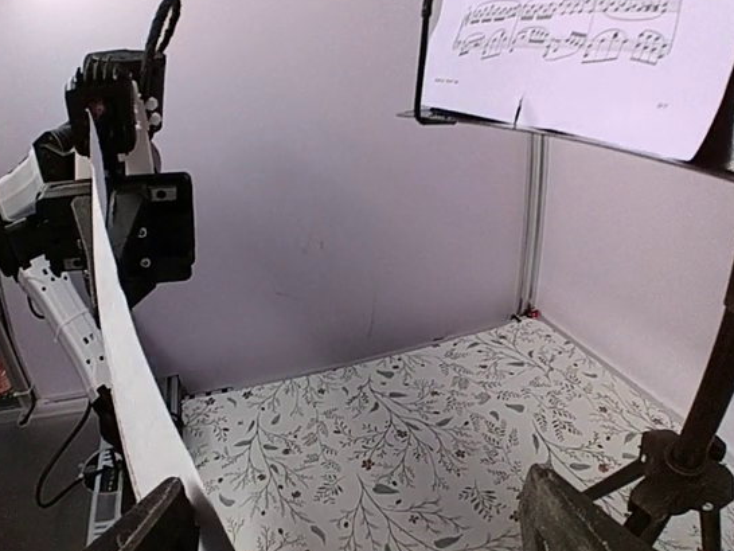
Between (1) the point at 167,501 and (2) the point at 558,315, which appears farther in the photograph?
(2) the point at 558,315

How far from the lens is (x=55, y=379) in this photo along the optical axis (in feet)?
2.246

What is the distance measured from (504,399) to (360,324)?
0.310 metres

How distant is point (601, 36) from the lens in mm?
153

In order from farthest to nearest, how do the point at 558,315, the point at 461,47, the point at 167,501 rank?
the point at 558,315 → the point at 461,47 → the point at 167,501

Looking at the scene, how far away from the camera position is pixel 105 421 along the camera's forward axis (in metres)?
0.486

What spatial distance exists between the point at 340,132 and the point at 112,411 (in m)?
0.536

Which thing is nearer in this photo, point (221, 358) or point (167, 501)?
point (167, 501)

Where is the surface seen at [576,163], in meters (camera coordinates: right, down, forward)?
(0.389, -0.206, 0.774)

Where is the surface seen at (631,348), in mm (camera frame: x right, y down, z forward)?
(462, 129, 704)

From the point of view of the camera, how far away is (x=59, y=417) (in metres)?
0.646

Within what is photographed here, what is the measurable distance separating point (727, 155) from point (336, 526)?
0.527 m

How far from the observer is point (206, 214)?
693 millimetres

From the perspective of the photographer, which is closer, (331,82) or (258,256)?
(331,82)

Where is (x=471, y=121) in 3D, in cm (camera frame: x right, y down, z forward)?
(5.4, -8.0, 22.5)

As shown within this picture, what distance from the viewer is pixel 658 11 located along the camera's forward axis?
12.7 centimetres

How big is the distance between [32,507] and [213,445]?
293 millimetres

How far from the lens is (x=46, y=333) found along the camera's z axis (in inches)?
25.68

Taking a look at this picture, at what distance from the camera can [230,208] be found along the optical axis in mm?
706

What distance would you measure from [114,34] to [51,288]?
1.237 ft

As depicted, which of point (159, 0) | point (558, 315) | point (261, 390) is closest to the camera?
point (159, 0)

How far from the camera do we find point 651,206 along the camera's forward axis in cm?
62.9

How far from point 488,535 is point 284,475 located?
0.273 meters
